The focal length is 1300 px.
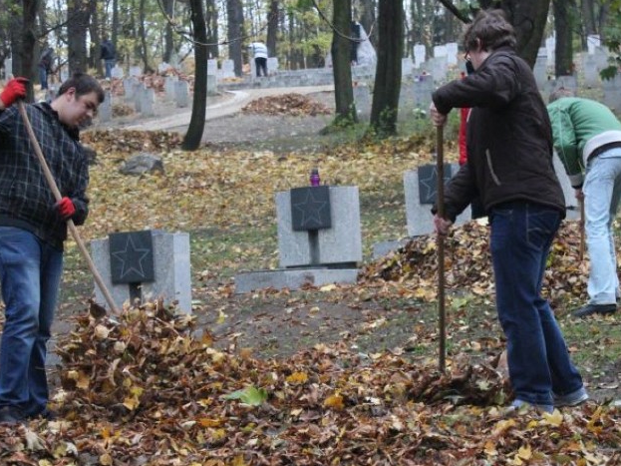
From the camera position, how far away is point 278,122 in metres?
34.2

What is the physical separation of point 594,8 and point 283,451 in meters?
53.4

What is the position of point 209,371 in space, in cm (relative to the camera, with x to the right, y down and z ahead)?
(-56, 76, 719)

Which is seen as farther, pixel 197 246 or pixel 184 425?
pixel 197 246

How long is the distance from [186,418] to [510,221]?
75.3 inches

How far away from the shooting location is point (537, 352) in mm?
6445

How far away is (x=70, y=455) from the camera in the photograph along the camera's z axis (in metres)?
5.71

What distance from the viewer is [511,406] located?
21.5 ft

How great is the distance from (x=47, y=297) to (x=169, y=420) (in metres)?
1.03

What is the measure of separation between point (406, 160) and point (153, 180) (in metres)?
4.48

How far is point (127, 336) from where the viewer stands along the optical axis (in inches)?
278

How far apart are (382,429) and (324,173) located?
16.4 m

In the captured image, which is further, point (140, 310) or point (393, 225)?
point (393, 225)

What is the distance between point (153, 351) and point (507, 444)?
216 centimetres

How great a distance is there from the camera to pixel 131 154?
26.1 m

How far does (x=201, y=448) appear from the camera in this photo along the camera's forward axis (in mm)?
6134

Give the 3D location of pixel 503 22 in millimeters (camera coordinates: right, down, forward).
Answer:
(960, -1044, 6500)

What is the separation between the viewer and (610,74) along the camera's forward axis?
16.0 m

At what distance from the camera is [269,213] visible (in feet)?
64.1

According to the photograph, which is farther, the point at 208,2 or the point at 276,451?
the point at 208,2

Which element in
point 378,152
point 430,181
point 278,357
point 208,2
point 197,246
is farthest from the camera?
point 208,2

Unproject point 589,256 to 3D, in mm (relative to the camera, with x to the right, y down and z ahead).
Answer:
(2030, 174, 9521)

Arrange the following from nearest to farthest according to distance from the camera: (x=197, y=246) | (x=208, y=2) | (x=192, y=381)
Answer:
(x=192, y=381)
(x=197, y=246)
(x=208, y=2)
